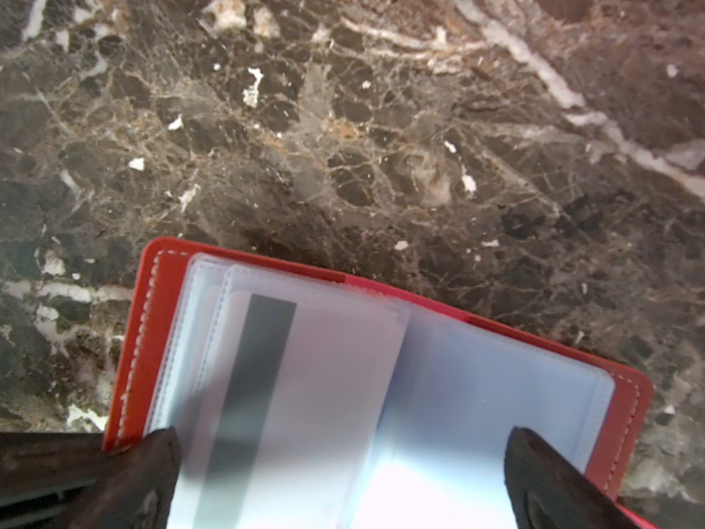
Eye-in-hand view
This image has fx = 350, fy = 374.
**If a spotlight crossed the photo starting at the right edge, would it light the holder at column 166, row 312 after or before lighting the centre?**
After.

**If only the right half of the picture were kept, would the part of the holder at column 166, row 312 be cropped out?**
Yes.

